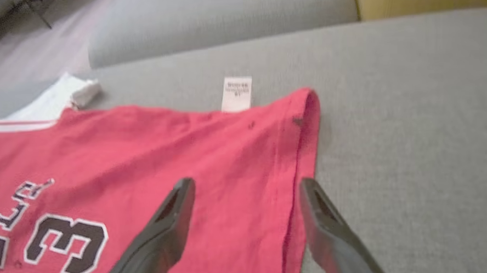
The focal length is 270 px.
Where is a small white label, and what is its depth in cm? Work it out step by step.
Position in the image: (238, 93)
Opposite edges: (222, 93), (251, 94)
Size in pixels = √((251 - 222)² + (94 - 93)²) = 29 px
Real size ≈ 2.6 cm
Depth = focal length · real size / size in pixels = 270 · 2.6 / 29 = 24.2 cm
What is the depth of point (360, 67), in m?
0.256
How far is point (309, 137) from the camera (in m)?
0.212
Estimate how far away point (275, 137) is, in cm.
20.2
